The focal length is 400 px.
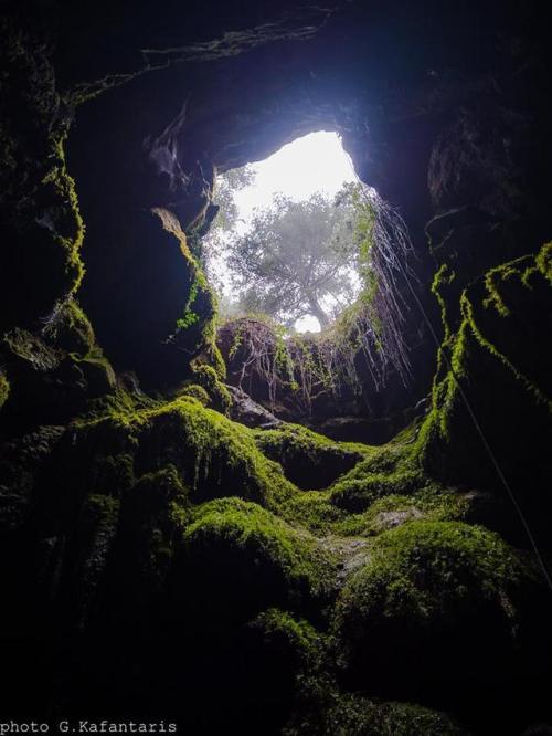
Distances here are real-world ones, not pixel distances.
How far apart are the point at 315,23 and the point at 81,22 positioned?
2630mm

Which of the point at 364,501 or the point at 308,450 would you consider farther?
the point at 308,450

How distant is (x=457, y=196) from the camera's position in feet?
19.4

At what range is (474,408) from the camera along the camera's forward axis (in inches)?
164

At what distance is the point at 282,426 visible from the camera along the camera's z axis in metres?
6.83

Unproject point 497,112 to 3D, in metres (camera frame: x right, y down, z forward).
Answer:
(3.03, -3.50, 5.51)

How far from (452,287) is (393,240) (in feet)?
7.12

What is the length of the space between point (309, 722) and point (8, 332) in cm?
419

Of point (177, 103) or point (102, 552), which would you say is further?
point (177, 103)

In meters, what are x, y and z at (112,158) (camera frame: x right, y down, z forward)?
(-2.28, -2.91, 5.60)

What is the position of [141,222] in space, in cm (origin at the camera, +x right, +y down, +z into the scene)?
(-198, -215, 595)

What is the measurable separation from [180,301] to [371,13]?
4.45 meters

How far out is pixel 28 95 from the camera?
3418 millimetres

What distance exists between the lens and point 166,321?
6191 mm

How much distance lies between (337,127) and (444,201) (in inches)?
108

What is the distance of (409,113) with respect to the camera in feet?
20.5

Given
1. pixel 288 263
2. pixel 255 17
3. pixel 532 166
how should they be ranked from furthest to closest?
pixel 288 263 > pixel 532 166 > pixel 255 17

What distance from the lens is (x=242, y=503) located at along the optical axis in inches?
169

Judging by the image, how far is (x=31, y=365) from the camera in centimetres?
417

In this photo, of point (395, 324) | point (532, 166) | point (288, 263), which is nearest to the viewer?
point (532, 166)

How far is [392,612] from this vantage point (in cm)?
309

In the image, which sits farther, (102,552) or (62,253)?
(62,253)

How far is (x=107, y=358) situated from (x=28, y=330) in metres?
1.26
